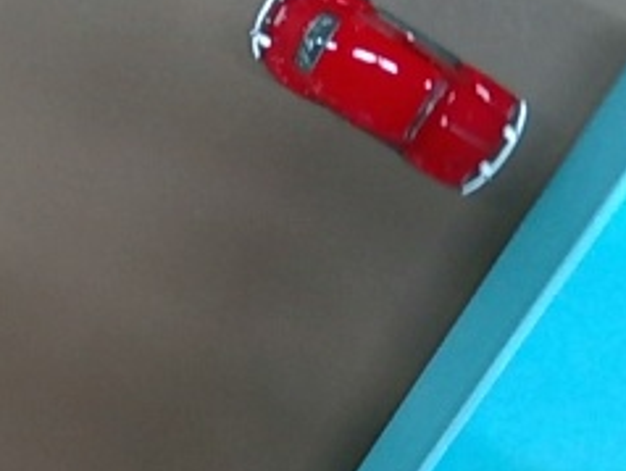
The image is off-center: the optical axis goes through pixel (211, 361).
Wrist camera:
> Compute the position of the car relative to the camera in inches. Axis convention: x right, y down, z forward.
(2.0, -4.7, 15.4)
